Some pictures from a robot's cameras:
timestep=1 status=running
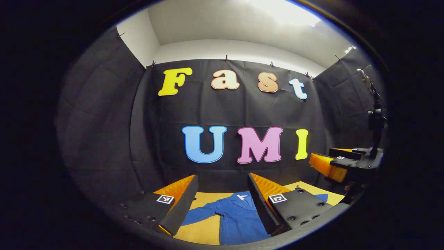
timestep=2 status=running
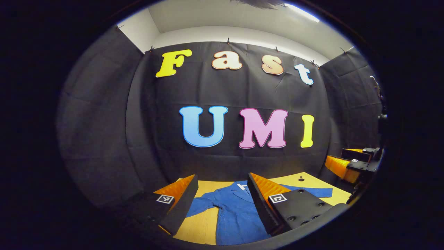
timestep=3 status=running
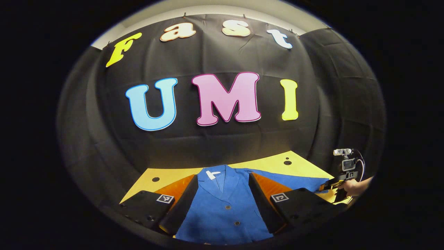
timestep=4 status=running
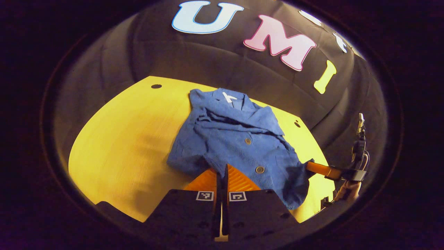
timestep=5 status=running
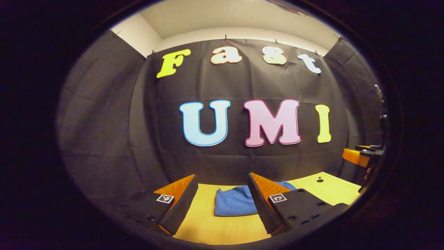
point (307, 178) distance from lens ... 504mm
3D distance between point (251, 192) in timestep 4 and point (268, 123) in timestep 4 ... 309mm
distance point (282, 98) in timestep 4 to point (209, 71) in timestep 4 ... 478mm
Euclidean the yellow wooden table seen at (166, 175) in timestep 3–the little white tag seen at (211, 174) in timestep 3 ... 296mm
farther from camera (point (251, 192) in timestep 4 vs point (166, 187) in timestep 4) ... point (166, 187) in timestep 4
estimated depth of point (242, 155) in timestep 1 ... 764mm
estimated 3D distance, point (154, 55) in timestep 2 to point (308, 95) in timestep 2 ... 1407mm
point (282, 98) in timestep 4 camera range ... 614mm
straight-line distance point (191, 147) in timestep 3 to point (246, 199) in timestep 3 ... 430mm
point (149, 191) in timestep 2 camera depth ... 649mm
